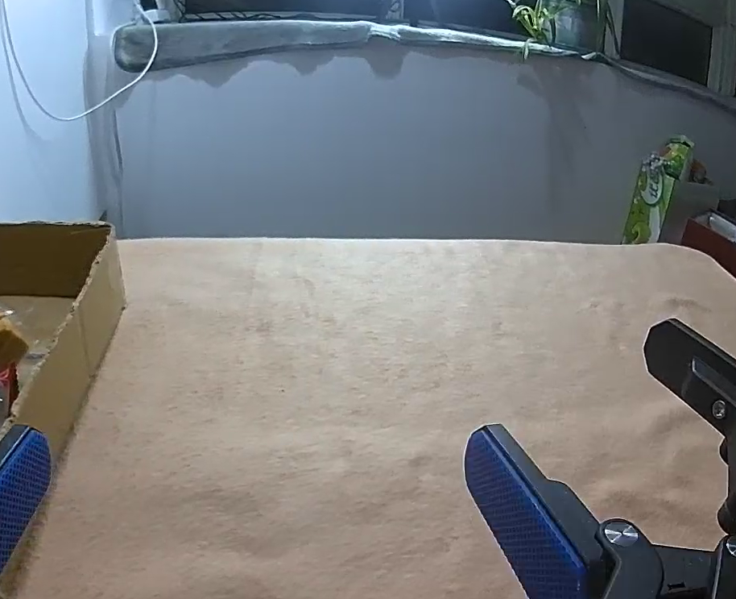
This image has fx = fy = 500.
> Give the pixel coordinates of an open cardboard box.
(94,313)
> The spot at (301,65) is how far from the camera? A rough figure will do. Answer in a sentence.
From the lens, the spot at (301,65) is about 70 cm away.
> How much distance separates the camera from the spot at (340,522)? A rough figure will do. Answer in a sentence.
From the lens, the spot at (340,522) is about 20 cm away.
